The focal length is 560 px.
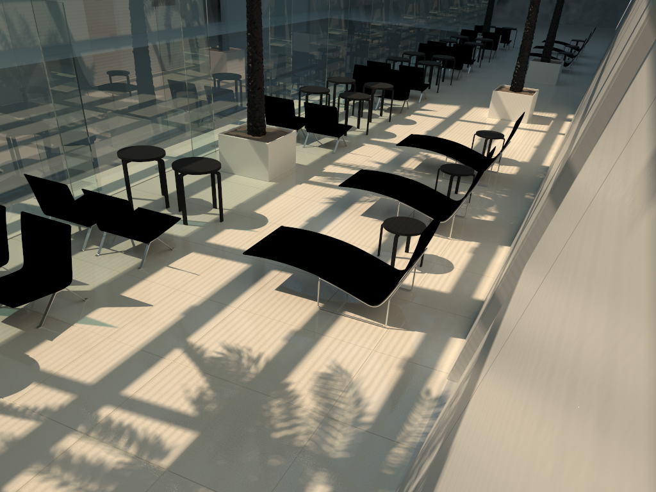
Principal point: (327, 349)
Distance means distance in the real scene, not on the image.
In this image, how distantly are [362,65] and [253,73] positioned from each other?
8109 mm

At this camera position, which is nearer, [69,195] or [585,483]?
[585,483]

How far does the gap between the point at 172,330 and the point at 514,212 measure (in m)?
6.04

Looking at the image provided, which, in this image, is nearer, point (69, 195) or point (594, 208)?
point (594, 208)

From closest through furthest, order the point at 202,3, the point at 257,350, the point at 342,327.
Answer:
the point at 257,350, the point at 342,327, the point at 202,3

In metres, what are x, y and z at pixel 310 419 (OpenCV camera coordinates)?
(-0.15, 0.61, 4.85)

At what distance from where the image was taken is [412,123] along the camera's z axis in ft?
44.3

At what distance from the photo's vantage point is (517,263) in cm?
452

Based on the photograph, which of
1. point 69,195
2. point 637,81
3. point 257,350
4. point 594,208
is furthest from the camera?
point 69,195

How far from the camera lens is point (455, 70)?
20046 millimetres

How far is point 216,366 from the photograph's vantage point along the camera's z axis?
539cm

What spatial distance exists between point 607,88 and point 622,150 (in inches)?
117

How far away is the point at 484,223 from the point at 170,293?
4957 mm

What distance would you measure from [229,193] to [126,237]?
2630 mm

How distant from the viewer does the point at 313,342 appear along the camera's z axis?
5799 mm

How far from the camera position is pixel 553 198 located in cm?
415

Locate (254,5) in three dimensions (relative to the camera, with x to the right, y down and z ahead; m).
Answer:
(-1.13, -5.33, 8.64)

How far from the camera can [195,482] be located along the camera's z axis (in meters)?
4.23

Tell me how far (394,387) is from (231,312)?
2071 mm

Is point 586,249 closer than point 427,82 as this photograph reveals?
Yes

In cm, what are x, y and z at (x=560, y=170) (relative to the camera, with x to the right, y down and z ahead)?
(174, -135, 418)

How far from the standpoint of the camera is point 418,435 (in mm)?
4762

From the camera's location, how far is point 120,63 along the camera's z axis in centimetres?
816
